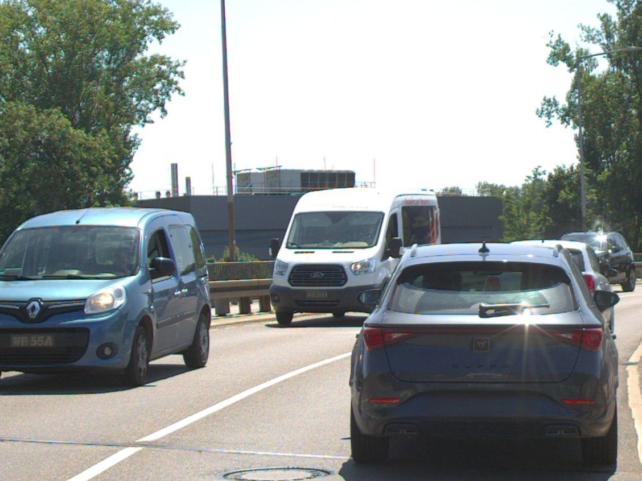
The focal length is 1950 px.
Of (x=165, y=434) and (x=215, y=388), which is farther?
(x=215, y=388)

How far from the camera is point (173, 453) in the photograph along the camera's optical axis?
13.8 metres

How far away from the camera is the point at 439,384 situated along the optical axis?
37.5 feet

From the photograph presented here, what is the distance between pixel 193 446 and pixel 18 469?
5.29ft

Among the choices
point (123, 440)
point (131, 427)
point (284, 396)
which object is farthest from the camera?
point (284, 396)

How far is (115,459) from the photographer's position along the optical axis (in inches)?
531

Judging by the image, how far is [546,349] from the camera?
37.7 feet

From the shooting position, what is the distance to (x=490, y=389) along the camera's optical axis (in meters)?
11.4

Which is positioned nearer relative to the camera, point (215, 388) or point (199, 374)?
point (215, 388)

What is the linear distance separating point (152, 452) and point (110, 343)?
544cm

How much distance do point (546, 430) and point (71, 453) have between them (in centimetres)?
387

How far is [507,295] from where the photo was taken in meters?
11.7

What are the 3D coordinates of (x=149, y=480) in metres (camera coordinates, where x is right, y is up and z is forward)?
(-1.08, -1.50, 12.33)

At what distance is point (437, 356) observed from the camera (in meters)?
11.5

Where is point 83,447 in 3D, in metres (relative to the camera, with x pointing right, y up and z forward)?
(-1.74, -1.51, 14.36)

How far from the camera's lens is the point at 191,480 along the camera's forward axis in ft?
41.1

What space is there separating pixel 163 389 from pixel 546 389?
27.5 ft

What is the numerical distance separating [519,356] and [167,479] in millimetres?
2485

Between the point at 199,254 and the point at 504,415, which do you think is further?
the point at 199,254

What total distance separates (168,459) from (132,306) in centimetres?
613

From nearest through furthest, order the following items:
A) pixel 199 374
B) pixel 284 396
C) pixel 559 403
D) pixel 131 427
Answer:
pixel 559 403, pixel 131 427, pixel 284 396, pixel 199 374

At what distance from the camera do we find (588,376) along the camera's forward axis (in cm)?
1146

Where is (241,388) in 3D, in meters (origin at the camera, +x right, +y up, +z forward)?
(-0.78, -1.45, 19.16)
